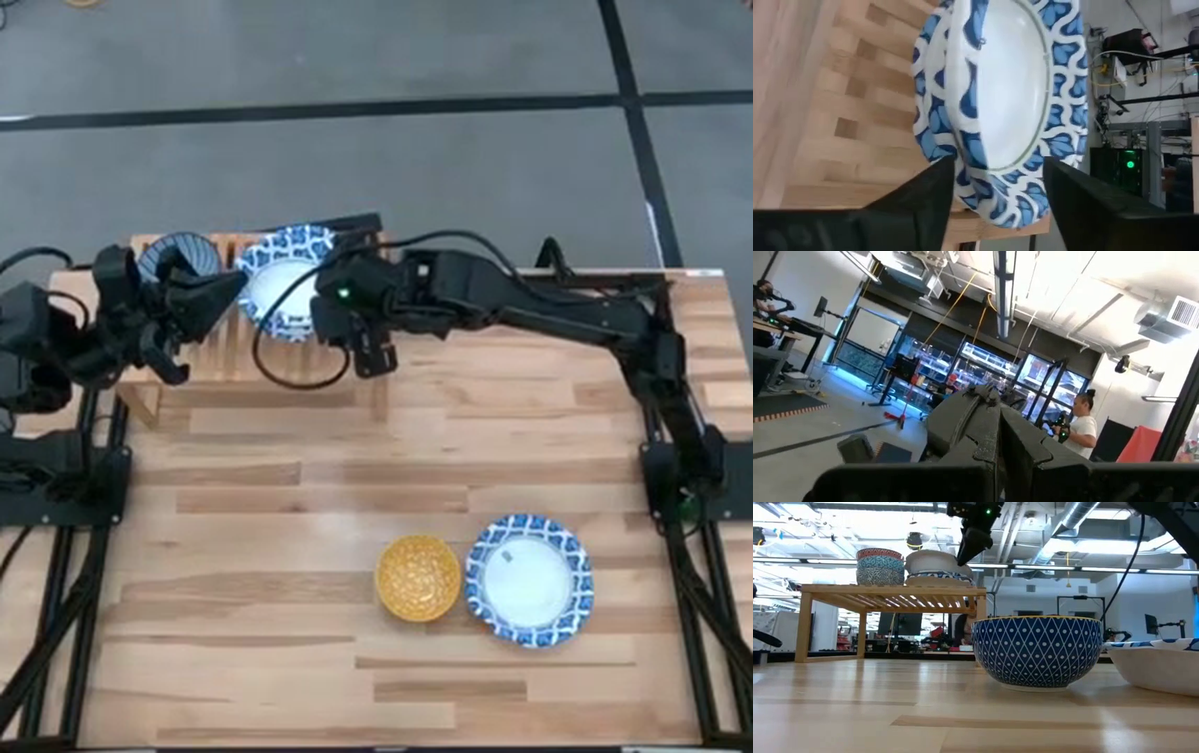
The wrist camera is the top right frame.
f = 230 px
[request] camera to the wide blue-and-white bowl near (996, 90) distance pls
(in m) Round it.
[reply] 0.21 m
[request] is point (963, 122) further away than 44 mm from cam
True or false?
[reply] true
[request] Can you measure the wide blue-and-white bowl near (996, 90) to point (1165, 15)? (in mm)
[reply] 3421 mm
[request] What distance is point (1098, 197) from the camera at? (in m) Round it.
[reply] 0.07 m
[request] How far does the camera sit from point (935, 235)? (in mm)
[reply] 78 mm
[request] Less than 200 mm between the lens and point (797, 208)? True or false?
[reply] true
